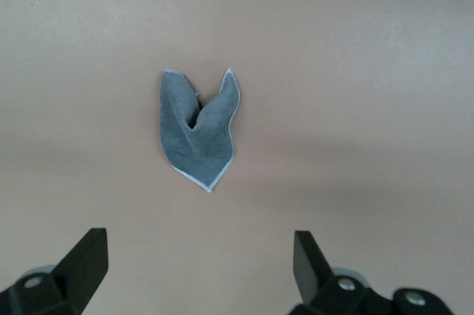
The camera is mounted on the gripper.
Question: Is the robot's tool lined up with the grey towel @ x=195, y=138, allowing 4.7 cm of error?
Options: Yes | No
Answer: Yes

